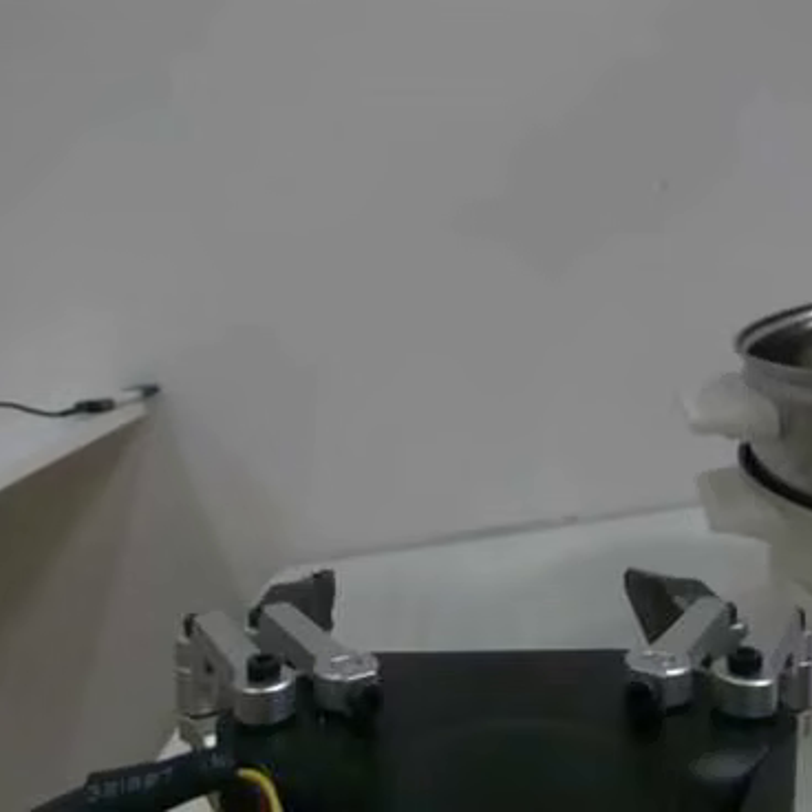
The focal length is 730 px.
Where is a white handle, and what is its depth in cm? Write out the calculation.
Pixel: (729, 409)
Edges: (682, 407), (775, 407)
Span in pixels = 775 - 682 = 93 px
True span ~ 4.9 cm
Distance from the camera = focal length * true span / span in pixels = 730 * 4.9 / 93 = 38.5 cm
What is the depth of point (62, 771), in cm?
85.9
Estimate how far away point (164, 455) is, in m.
0.762
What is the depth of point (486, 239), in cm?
69.6
